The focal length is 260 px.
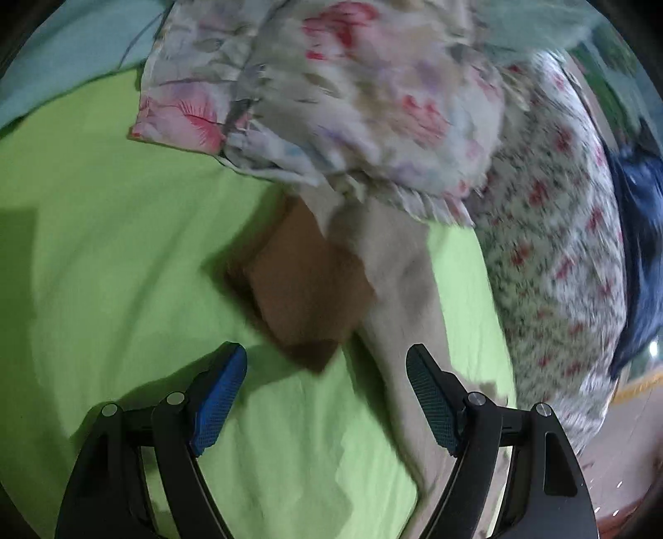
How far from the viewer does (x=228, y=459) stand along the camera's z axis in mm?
99

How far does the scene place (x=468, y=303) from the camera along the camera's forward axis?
316 mm

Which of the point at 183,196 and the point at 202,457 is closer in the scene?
the point at 202,457

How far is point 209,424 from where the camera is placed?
6.8 centimetres

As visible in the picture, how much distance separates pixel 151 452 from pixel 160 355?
0.049 meters

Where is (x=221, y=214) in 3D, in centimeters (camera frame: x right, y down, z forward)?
(-5.8, -3.6, 13.1)

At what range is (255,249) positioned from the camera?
5.38 inches

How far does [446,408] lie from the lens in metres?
0.069

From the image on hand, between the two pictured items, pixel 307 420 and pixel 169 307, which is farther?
pixel 307 420

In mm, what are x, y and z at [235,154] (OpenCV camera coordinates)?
(-53, -74, 133)

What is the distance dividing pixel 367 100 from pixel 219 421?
17.3 centimetres

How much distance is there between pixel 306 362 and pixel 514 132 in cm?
43.0

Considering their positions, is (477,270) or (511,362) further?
(511,362)

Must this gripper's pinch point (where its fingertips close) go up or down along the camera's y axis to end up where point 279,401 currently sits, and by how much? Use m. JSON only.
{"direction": "down", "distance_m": 0.032}

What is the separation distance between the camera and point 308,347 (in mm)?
145

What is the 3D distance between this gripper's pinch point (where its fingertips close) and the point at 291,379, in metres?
0.032

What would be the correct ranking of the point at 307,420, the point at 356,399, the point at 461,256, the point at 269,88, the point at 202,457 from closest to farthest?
the point at 202,457, the point at 269,88, the point at 307,420, the point at 356,399, the point at 461,256

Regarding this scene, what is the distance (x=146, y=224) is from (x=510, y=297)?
520mm

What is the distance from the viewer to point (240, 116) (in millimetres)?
119

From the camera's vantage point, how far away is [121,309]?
82 mm

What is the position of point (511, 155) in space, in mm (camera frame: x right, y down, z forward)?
(295, -199, 298)

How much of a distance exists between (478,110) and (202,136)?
23.0cm

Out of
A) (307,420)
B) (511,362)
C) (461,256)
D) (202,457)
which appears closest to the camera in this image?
(202,457)

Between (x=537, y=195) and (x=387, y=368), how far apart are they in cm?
38.3

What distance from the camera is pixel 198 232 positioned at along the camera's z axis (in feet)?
0.390

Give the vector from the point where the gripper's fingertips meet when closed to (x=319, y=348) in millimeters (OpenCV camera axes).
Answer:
(-4, 5, 17)

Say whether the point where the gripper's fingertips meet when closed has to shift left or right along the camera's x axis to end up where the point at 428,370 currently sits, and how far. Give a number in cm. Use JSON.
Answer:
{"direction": "right", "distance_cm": 3.9}
